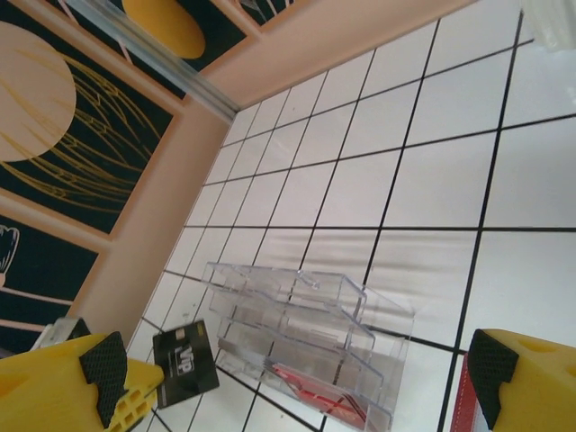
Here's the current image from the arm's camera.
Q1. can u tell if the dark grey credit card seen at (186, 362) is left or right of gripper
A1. left

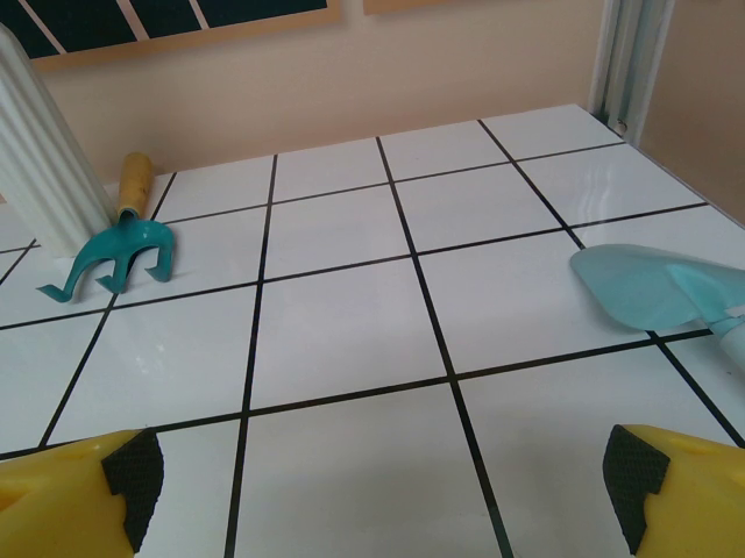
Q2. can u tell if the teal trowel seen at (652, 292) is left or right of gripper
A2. right

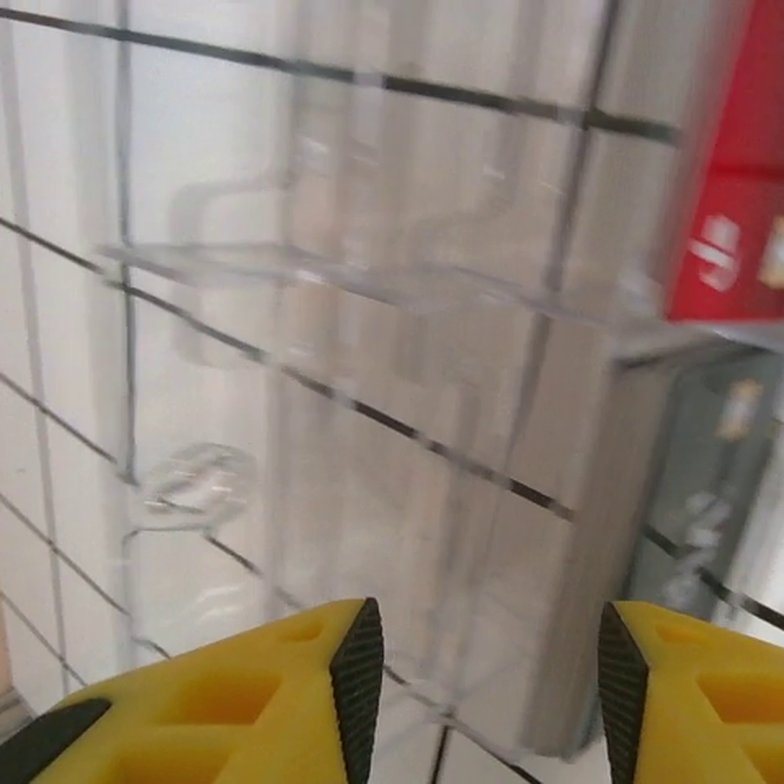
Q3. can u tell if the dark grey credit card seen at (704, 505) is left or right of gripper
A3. right

